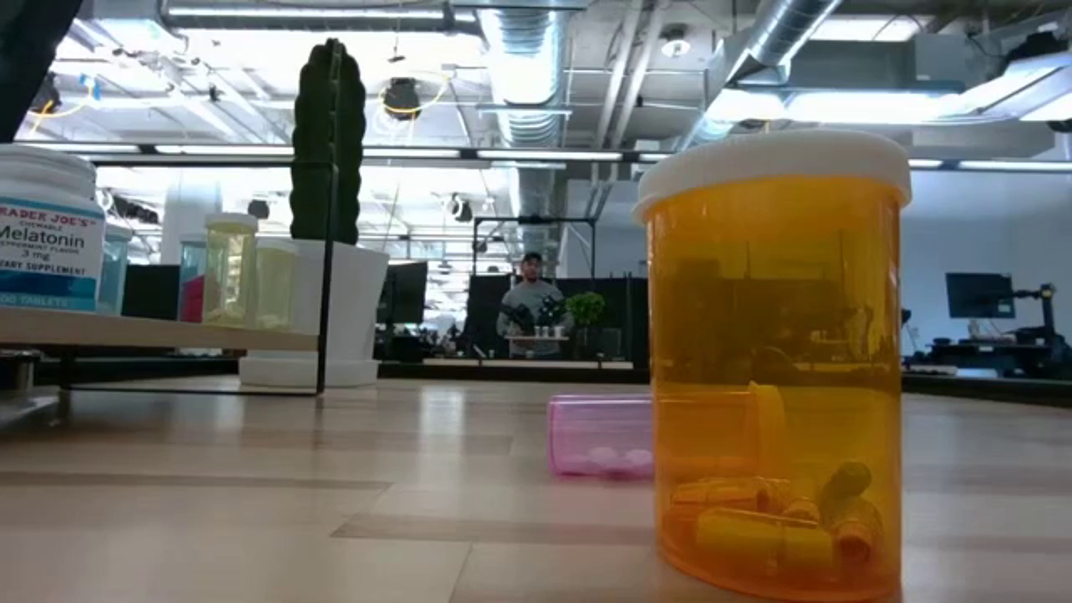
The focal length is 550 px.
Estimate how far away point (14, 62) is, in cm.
38.7
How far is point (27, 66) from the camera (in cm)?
39.7
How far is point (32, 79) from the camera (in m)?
0.405
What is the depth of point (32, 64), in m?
0.401
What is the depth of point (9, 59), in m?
0.383
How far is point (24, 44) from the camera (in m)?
0.389
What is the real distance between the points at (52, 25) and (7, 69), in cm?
4.8
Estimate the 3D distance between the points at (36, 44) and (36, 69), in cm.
1.8
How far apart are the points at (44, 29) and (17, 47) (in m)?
0.025
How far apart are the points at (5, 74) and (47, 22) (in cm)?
5.0
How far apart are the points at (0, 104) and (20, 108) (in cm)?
1.6
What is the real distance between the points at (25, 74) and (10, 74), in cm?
1.2
